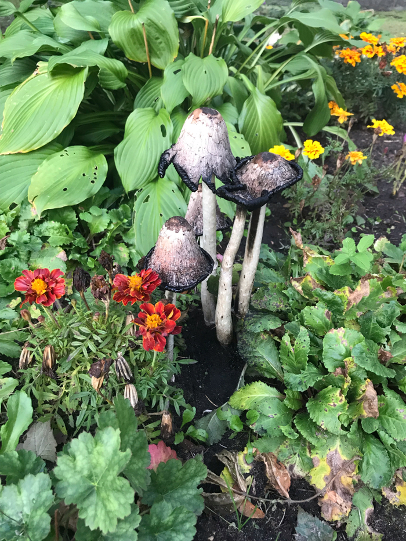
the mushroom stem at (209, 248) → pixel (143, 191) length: 22 centimeters
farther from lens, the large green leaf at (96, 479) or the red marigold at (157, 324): the red marigold
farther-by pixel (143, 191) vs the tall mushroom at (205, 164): 27 centimeters
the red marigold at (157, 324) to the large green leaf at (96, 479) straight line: 14 centimeters
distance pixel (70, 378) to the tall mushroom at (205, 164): 27 centimeters
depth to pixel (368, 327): 53 centimeters
